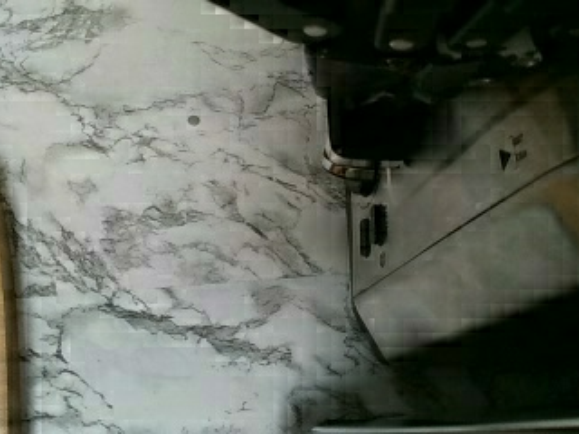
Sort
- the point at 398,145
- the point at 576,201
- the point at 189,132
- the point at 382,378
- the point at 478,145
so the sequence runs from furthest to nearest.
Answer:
the point at 189,132 → the point at 382,378 → the point at 398,145 → the point at 478,145 → the point at 576,201

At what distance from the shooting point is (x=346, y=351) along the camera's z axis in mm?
260

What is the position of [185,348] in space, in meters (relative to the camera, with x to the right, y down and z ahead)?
(-0.046, 0.058, 0.246)

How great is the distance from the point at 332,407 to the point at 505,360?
0.296 ft

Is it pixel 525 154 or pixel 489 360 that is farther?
pixel 489 360

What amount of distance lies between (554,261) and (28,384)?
203 millimetres

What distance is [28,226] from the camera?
0.822 ft

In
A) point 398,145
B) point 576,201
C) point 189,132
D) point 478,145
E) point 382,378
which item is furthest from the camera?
point 189,132

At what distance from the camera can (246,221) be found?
27.2 cm

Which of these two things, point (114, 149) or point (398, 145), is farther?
point (114, 149)

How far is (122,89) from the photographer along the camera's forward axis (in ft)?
0.931

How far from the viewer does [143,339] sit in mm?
244

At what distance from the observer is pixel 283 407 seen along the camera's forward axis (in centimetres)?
24.6

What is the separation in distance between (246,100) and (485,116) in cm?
17.0

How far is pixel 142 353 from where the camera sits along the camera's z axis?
242mm

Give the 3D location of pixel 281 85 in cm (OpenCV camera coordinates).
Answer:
(-0.4, -7.1, 30.2)

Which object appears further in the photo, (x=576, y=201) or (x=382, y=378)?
(x=382, y=378)

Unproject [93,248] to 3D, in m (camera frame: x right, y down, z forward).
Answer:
(-0.090, 0.014, 0.253)

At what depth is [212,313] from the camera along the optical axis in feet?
0.831

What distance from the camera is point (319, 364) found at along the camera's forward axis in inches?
10.05

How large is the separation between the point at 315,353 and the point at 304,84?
0.474 ft

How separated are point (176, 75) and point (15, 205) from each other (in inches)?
4.07

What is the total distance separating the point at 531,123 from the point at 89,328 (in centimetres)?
19.3
